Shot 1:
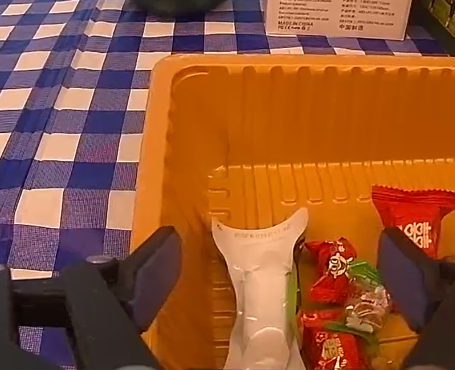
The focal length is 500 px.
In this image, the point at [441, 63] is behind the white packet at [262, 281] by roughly 0.047 m.
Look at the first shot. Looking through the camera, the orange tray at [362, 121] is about 0.293 m away.
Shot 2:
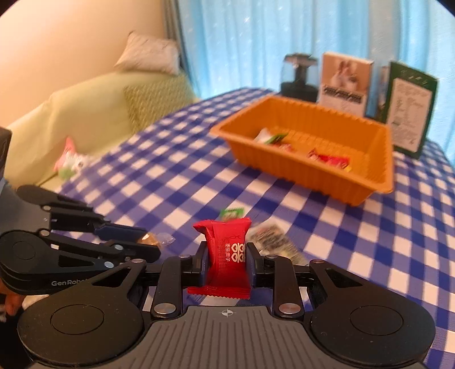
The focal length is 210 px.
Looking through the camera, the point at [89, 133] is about 1.079 m away.
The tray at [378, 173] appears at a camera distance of 0.252 m.
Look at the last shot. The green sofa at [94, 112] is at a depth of 1.042 m.
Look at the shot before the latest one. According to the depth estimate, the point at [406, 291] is 0.108 m from the camera.
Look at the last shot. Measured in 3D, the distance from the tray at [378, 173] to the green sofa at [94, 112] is 1.378 m.
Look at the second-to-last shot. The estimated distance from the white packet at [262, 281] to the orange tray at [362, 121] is 0.124 m.
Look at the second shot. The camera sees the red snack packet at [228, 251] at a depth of 0.131 m.
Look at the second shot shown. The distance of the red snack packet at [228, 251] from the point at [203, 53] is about 1.475 m.
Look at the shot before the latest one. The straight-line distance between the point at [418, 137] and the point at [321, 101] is 0.072 m.
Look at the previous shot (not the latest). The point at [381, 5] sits 0.410 m from the camera.
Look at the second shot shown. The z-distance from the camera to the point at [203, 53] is 1.198 m.
